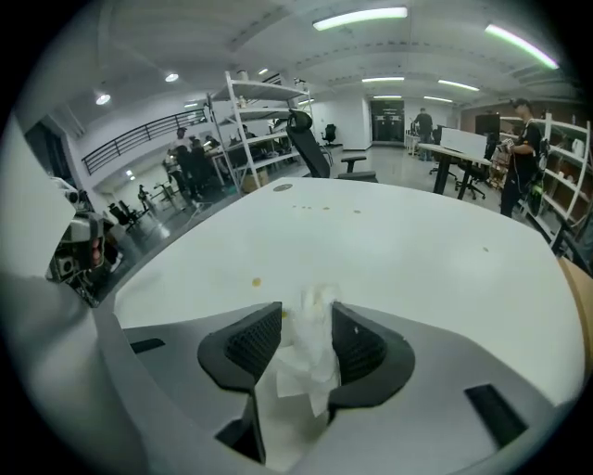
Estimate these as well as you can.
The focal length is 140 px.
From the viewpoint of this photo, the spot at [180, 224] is 5.8 ft away.
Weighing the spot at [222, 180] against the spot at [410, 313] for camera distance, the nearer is the spot at [410, 313].
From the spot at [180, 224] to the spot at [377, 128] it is 25.4 ft.
